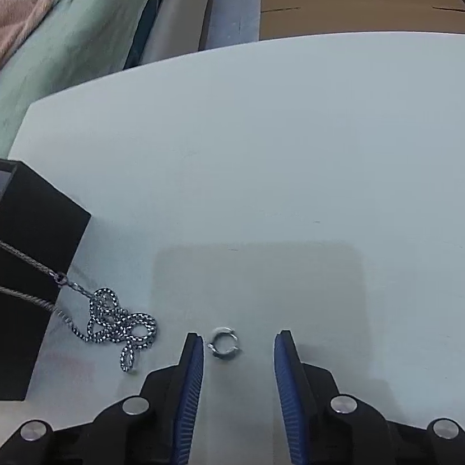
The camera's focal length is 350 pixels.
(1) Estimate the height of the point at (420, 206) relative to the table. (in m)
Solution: 0.00 m.
